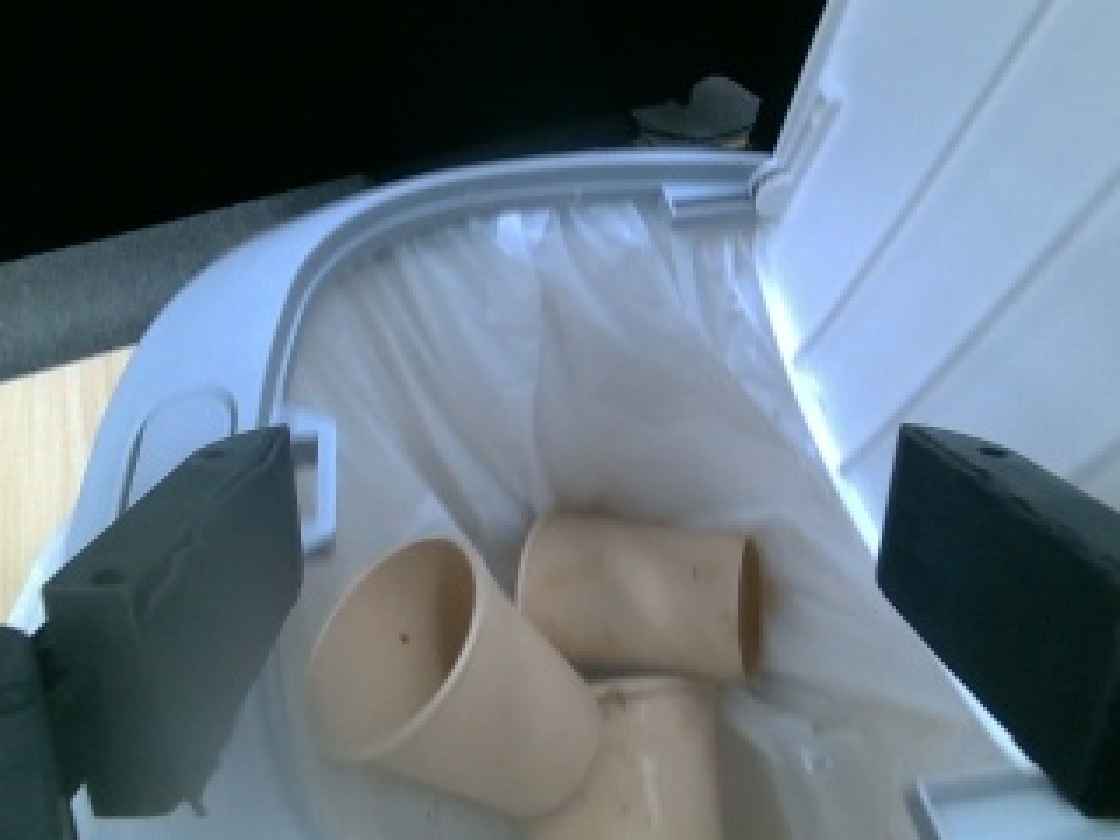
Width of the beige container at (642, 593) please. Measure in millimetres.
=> 53 mm
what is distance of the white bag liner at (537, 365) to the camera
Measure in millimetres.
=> 249 mm
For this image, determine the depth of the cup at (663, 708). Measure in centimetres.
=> 27.5 cm
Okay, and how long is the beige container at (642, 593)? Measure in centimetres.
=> 9.2 cm
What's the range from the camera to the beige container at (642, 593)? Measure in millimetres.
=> 283 mm
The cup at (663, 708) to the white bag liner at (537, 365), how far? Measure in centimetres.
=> 13.3 cm
